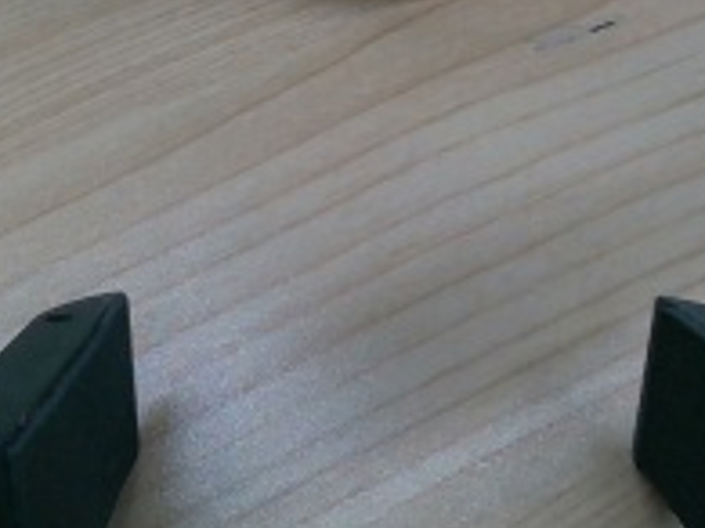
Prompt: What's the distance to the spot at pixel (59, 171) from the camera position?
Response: About 5 inches.

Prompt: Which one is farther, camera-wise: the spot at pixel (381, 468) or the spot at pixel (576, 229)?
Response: That would be the spot at pixel (576, 229).

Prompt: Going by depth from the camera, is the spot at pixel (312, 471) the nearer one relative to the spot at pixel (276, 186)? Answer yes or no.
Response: yes

